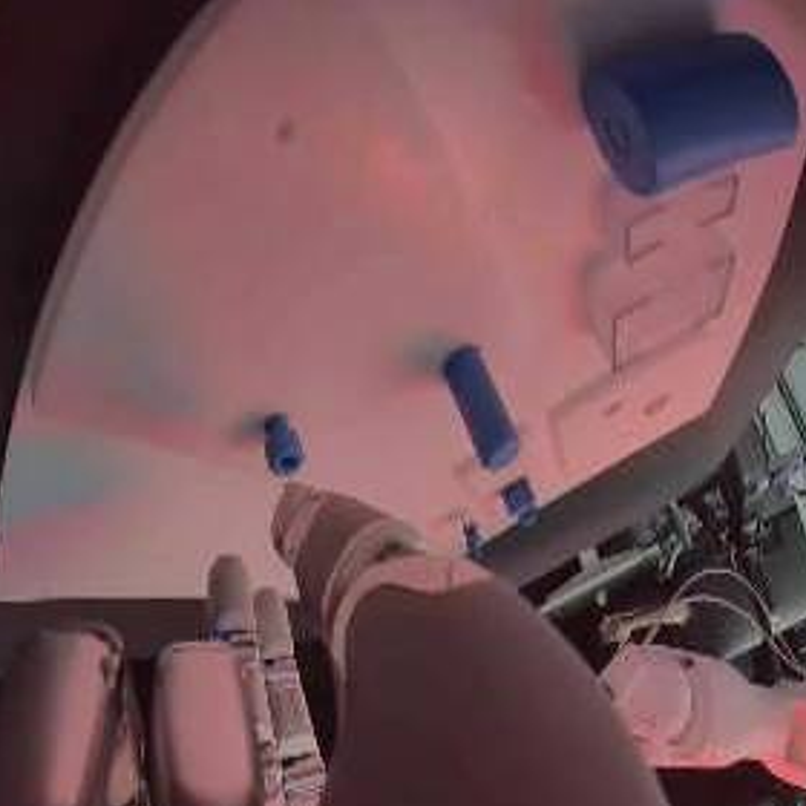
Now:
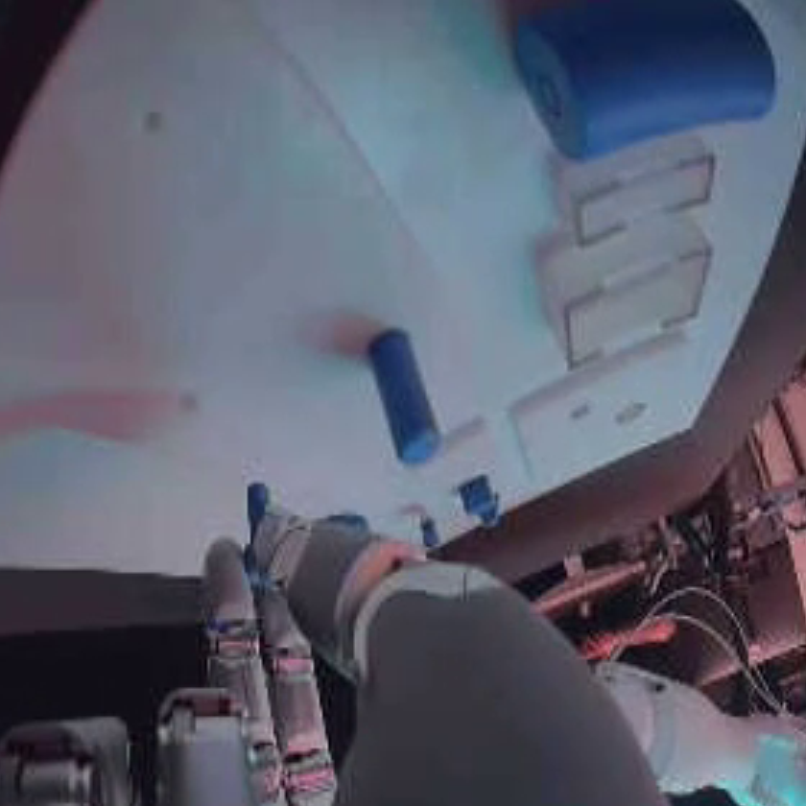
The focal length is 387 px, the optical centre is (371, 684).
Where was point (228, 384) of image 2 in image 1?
[314, 402]
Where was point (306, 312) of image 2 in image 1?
[393, 331]
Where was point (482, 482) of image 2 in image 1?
[522, 483]
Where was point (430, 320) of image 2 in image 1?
[497, 335]
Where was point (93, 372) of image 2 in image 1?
[185, 389]
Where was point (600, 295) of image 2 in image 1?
[641, 304]
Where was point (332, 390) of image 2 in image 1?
[405, 405]
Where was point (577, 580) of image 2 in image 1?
[592, 569]
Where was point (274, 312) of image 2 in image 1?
[365, 331]
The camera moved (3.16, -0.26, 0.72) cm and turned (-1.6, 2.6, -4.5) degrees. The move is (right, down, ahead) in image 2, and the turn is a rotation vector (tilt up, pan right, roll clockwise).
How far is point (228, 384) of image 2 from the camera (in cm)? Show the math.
Match in image 1: (314, 402)
Lens distortion: too large to triangulate
Depth: about 12.0 cm
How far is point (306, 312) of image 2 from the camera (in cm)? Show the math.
Match in image 1: (393, 331)
Lens distortion: too large to triangulate
Depth: about 10.4 cm
